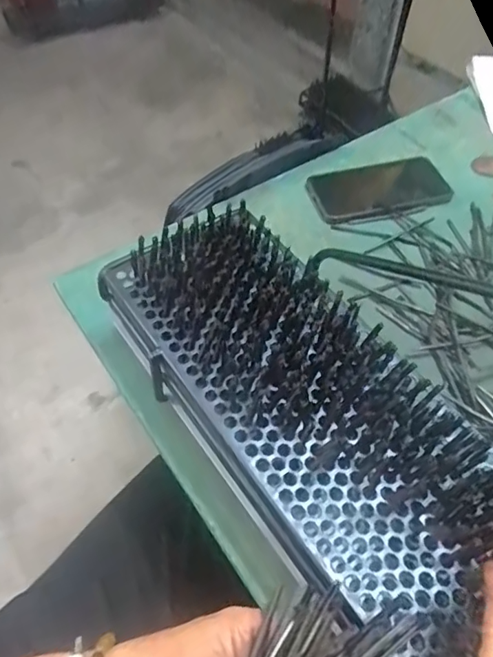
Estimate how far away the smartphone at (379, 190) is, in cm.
58.4
